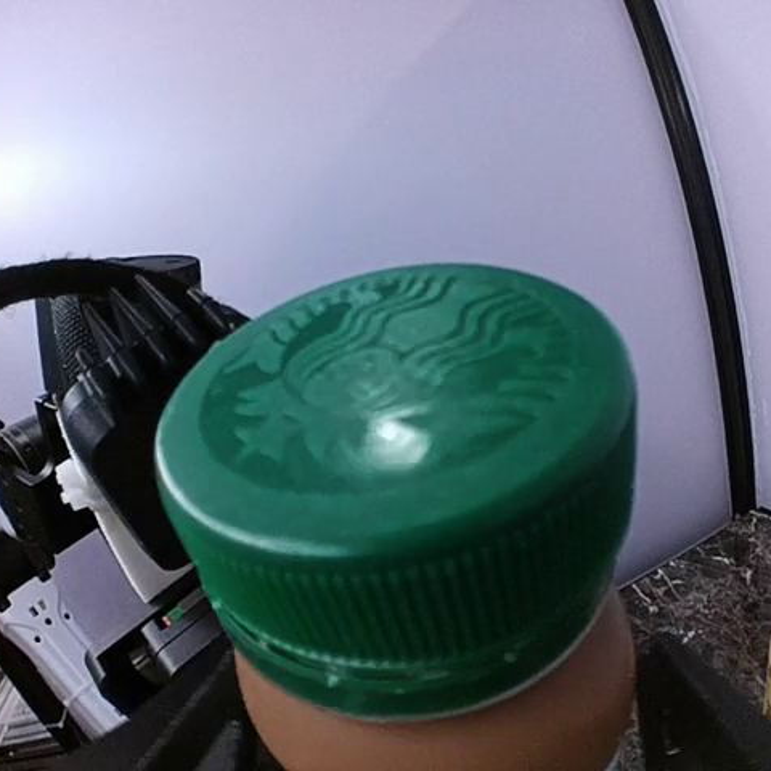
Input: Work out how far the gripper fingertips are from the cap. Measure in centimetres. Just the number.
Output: 5.8
